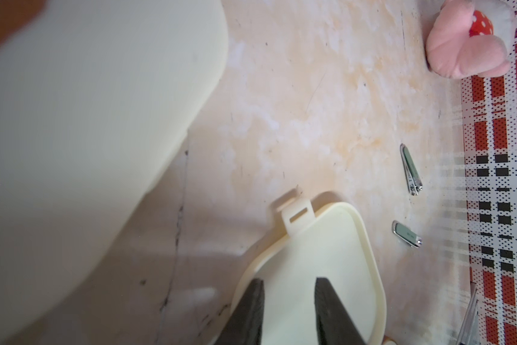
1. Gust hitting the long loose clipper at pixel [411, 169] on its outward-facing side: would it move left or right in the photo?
left
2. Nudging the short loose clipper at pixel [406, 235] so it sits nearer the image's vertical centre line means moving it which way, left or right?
left
